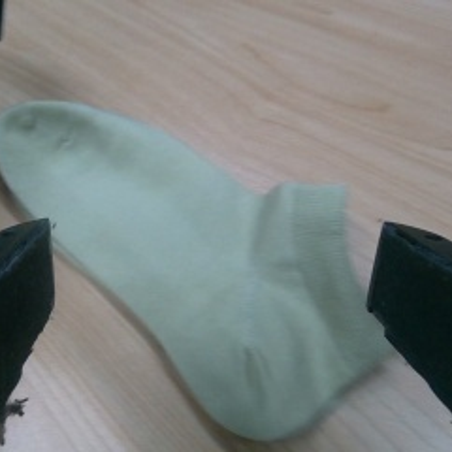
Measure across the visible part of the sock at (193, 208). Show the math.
Real span ≈ 16.1 cm
Edge pixels: (107, 112), (350, 385)
Span in pixels = √((350 - 107)² + (385 - 112)²) = 365 px
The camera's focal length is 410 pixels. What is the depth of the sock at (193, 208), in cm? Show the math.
Depth = focal length · real span / span in pixels = 410 · 16.1 / 365 = 18.1 cm
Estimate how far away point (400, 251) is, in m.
0.085
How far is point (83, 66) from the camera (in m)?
0.273
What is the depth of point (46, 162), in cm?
21.2
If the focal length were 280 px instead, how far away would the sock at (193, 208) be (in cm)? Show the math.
Depth = focal length · real span / span in pixels = 280 · 16.1 / 365 = 12.4 cm
